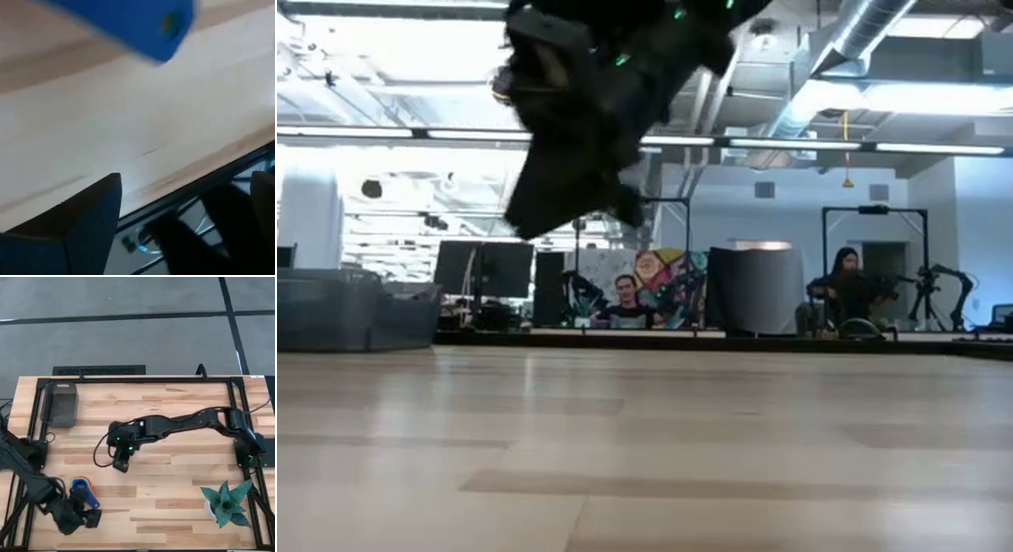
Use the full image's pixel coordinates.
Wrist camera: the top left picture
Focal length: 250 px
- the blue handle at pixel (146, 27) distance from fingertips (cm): 6
